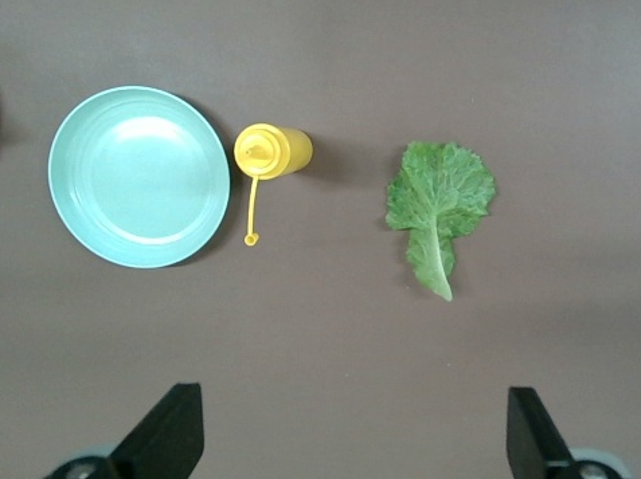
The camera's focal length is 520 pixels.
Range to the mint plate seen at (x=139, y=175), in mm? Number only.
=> 578
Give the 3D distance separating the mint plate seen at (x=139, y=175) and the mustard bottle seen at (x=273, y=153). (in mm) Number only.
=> 236
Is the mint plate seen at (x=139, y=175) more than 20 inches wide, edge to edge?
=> No
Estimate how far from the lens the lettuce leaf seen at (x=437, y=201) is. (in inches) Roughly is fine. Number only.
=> 22
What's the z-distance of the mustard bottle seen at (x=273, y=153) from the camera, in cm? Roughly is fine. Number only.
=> 43
